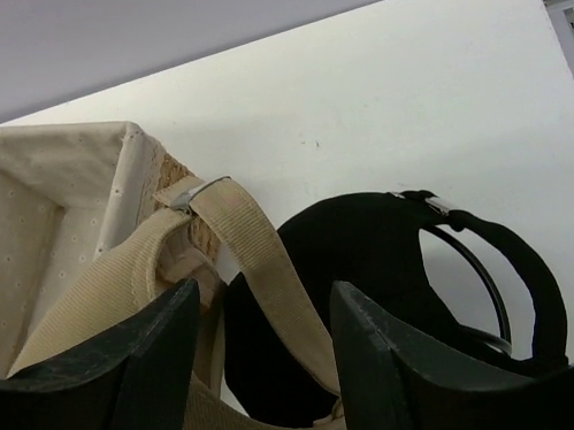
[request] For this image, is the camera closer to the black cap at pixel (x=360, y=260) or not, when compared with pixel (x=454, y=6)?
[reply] Yes
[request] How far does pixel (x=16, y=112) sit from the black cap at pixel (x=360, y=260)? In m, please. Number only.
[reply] 0.664
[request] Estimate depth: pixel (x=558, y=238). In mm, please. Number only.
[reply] 407
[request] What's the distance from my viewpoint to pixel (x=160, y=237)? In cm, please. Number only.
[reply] 17.3
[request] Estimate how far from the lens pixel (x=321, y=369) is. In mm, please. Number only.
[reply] 166
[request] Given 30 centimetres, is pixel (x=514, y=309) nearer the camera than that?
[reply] No
